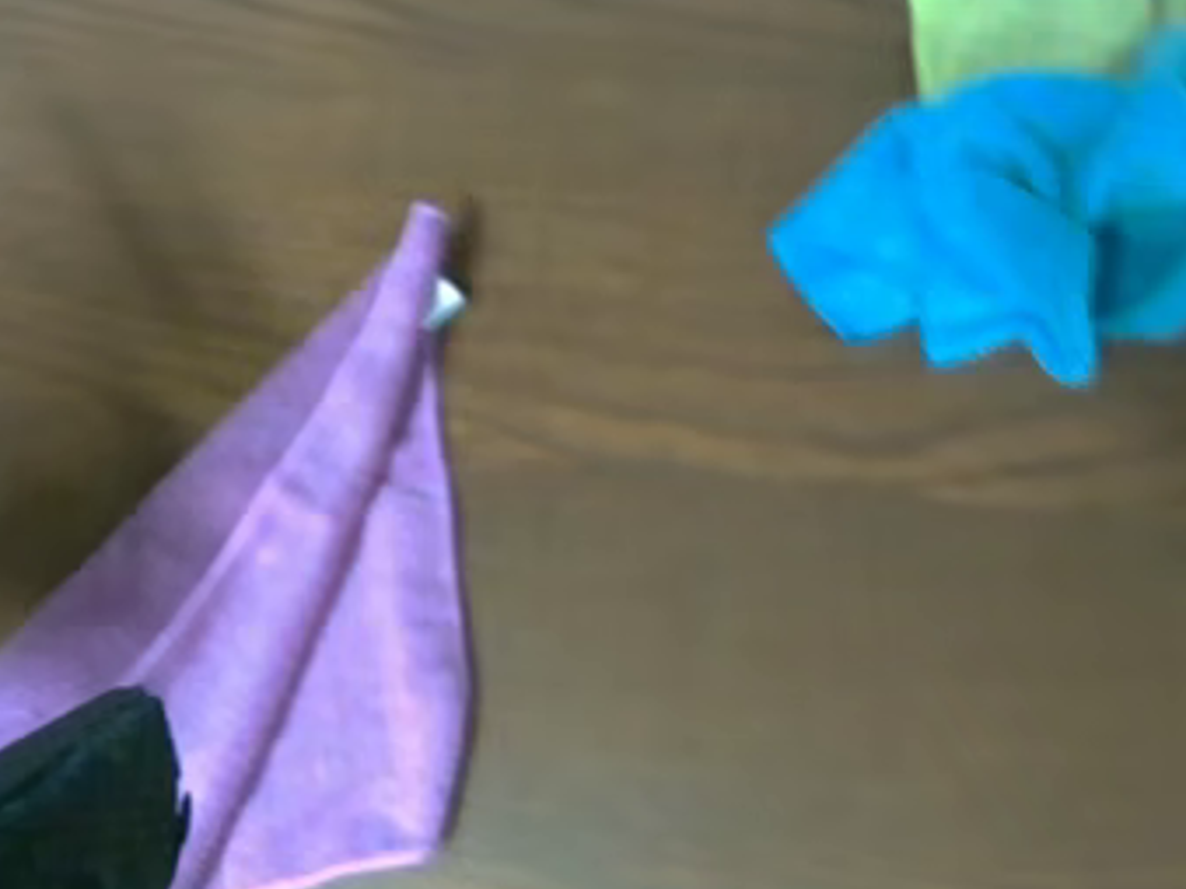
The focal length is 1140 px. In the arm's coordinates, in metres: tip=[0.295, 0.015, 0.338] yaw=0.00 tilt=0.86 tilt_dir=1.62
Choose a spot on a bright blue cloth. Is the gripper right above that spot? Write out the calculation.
Bright blue cloth: at (1051, 208)
Where the gripper would land: (743, 849)
Offset right in the picture ≈ 0.123 m
Offset up in the picture ≈ 0.226 m
Picture right, in the arm's axes = (cos(yaw), sin(yaw)) = (cos(0.00), sin(0.00)) = (1.000, 0.000)
Picture up, in the arm's axes = (-sin(yaw), cos(yaw)) = (0.000, 1.000)
Move = offset right * picture right + offset up * picture up = 0.123 * (1.000, 0.000) + 0.226 * (0.000, 1.000) = (0.123, 0.226) m
Target = tip + move = (0.295, 0.015) + (0.123, 0.226) = (0.418, 0.241) m
Length of the move = sqrt(0.123^2 + 0.226^2) = 0.257 m
Lined up (within 0.02 m)? 0.257 >= 0.02, so no
